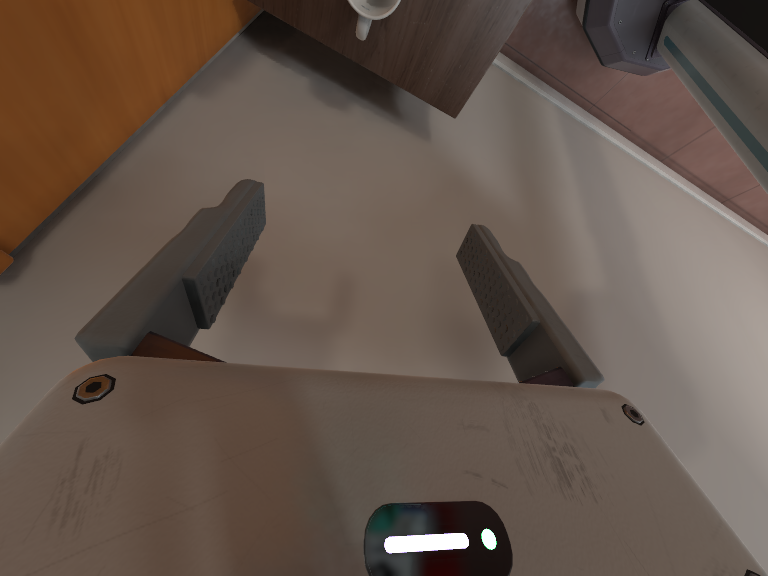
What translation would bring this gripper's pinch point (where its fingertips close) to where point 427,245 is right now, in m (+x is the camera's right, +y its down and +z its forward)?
(0.085, -0.043, 0.347)

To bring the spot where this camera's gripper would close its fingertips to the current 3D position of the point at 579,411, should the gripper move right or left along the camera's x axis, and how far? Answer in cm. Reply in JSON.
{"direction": "right", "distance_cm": 4.5}

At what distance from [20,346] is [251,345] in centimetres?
18.7

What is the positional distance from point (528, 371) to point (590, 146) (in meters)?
1.324

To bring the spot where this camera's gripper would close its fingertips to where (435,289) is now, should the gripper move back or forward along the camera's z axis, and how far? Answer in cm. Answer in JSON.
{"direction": "forward", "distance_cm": 31.3}

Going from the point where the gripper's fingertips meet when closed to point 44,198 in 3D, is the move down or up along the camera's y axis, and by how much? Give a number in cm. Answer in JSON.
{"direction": "up", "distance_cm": 5.3}

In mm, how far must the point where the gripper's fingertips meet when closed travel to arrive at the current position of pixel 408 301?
290

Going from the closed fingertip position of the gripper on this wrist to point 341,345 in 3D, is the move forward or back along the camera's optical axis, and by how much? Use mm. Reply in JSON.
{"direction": "forward", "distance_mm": 213}

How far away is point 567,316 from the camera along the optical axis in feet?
1.844

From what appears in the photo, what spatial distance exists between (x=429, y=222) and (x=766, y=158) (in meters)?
0.590

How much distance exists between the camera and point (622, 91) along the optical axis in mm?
1077

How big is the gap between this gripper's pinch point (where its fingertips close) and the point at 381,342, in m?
0.260

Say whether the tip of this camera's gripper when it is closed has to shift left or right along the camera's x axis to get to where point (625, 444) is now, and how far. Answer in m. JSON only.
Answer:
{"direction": "right", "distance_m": 0.051}

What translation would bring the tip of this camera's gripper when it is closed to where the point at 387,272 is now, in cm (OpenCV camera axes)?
(1.2, 0.9, 28.9)

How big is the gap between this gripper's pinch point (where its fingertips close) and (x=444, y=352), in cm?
31.5

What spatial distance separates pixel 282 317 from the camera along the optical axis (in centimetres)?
34.1

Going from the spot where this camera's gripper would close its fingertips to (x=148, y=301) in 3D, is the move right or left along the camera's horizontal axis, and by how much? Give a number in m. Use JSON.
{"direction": "left", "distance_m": 0.048}

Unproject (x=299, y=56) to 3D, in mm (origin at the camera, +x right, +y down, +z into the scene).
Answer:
(-177, -485, 568)

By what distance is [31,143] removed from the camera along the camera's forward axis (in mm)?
237

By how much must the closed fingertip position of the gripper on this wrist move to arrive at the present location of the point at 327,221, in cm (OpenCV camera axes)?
(-8.2, -7.1, 28.4)
